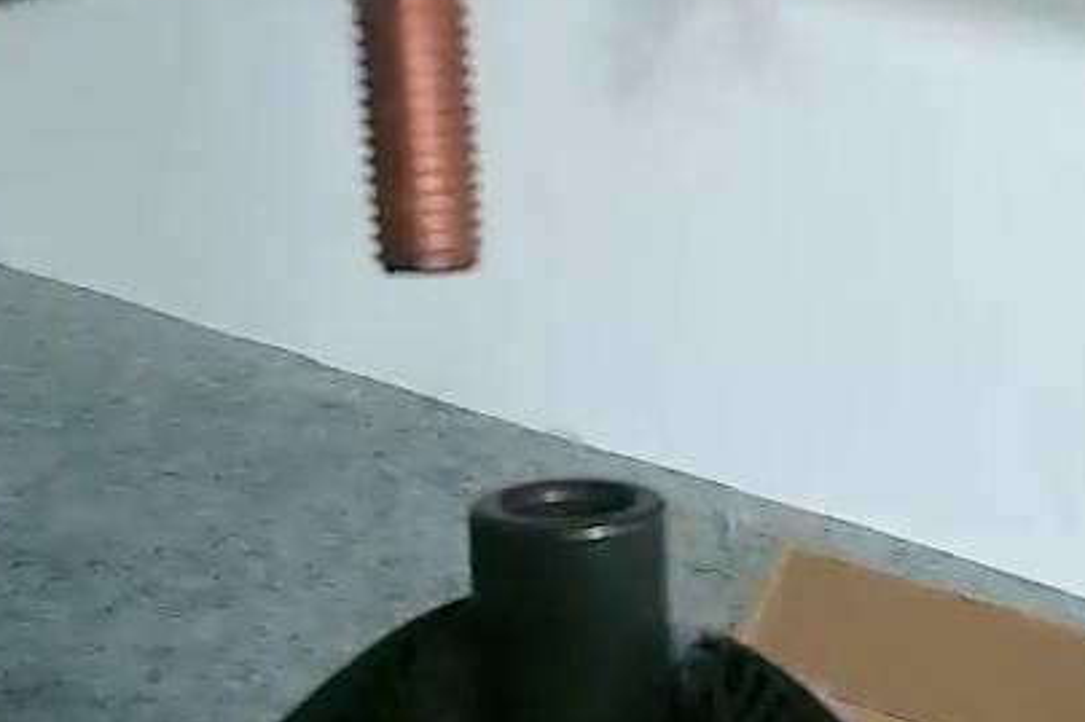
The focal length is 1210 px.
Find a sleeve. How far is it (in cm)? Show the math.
Location: (570, 680)
Opposite edges: (482, 687), (678, 687)
Apparent size = 678 - 482 = 196 px
Physical size ≈ 2.0 cm
Distance from the camera = focal length × physical size / apparent size = 1210 × 2.0 / 196 = 12.3 cm
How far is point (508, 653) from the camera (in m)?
0.117
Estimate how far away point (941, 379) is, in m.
0.511
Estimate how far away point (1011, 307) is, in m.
0.494
